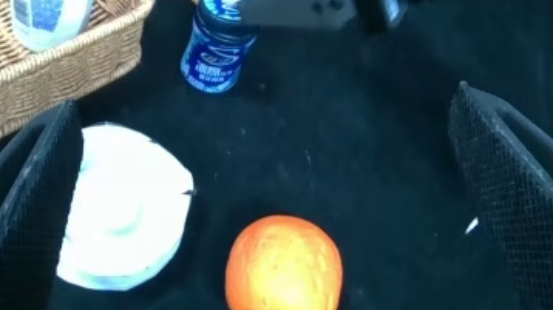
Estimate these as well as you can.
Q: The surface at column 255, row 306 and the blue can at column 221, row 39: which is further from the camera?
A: blue can at column 221, row 39
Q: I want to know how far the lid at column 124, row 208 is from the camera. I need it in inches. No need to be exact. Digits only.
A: 12
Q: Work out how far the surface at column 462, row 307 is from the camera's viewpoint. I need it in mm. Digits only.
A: 391
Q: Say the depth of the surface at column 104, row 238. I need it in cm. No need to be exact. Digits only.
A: 30
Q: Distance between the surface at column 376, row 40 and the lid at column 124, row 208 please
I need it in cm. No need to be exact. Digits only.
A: 31
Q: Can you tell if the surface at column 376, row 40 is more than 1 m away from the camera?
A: No
